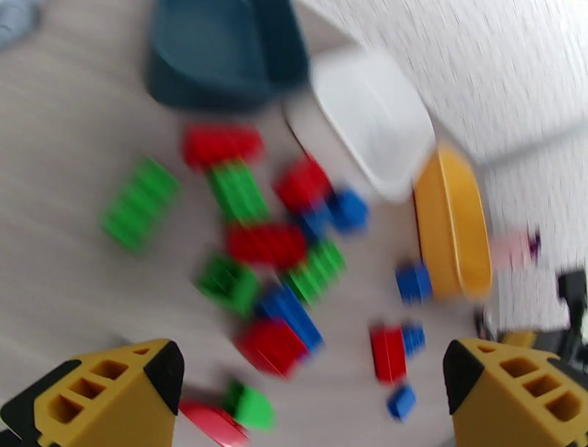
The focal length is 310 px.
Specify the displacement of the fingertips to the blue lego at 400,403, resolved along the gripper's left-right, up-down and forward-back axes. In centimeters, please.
Right by 11.7 cm, down by 25.8 cm, forward by 11.0 cm
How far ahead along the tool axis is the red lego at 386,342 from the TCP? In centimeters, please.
Around 15.5 cm
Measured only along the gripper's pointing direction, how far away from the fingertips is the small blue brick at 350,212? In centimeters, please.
Around 22.2 cm
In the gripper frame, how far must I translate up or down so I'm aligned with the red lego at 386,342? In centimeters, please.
Down by 18.1 cm
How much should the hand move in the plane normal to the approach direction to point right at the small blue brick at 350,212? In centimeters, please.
Right by 4.7 cm, down by 5.6 cm
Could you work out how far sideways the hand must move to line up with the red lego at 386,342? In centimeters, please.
Right by 9.1 cm
